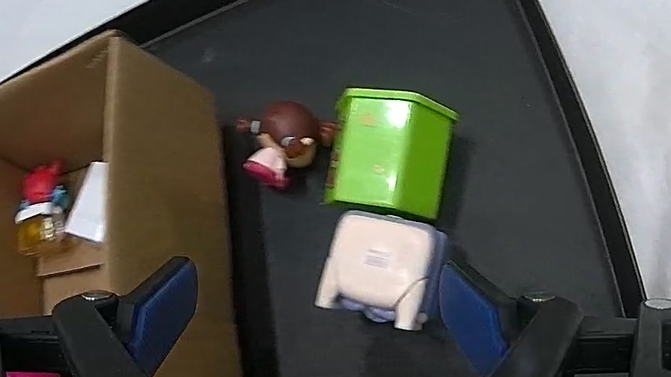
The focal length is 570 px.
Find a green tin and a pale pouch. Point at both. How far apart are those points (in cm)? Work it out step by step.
Green tin: at (391, 153), depth ≈ 21.8 cm
Pale pouch: at (376, 266), depth ≈ 20.7 cm
Gap across the image ≈ 4.3 cm
Depth gap = 21.8 − 20.7 = 1.1 cm
Straight-line distance = √(gap across the image² + depth gap²) = √(4.3² + 1.1²) = 4.4 cm
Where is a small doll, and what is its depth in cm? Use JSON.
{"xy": [286, 142], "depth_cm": 25.5}
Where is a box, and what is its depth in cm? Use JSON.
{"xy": [158, 150], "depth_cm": 23.2}
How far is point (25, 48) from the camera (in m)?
0.441
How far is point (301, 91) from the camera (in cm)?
29.6
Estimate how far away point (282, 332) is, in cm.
25.3
